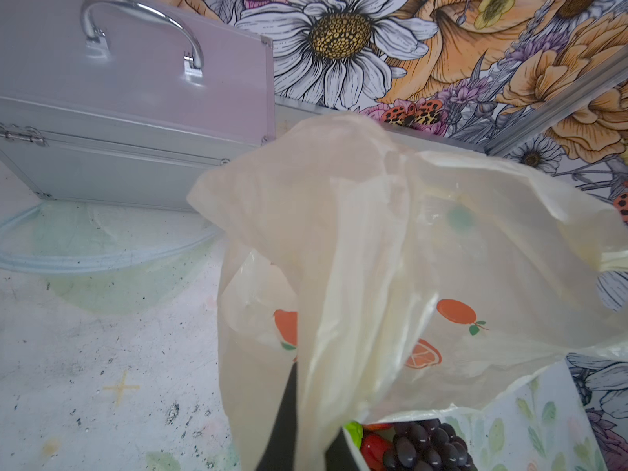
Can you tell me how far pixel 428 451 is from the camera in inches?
11.01

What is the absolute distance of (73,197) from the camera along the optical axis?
31.4cm

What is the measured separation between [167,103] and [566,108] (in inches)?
33.23

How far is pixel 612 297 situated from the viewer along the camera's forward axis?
567 millimetres

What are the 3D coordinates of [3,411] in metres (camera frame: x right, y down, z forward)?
(-0.293, 0.155, 0.247)

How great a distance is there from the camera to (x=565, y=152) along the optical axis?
0.638m

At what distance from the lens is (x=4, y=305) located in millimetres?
270

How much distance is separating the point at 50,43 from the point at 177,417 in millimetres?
358

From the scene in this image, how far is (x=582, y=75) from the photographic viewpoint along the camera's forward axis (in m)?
0.582

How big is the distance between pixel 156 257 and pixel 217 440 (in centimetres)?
21.4

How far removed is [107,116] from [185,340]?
23.8 centimetres

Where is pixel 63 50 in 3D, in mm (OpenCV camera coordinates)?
(-216, -149, 218)

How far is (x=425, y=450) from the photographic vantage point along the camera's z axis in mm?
282

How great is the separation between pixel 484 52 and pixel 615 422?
2.434 feet

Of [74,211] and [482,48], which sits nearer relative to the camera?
[74,211]

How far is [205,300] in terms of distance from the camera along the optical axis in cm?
34.5

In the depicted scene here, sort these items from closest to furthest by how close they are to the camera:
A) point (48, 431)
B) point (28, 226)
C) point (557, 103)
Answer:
point (48, 431) < point (28, 226) < point (557, 103)

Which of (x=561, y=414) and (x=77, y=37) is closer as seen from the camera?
(x=77, y=37)

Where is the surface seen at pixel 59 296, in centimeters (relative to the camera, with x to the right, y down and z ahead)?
(-28.4, 6.3, 28.9)

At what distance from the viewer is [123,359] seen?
29.2cm

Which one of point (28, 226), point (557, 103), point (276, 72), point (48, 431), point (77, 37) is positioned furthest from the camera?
point (557, 103)

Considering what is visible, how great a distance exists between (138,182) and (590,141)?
34.76 inches
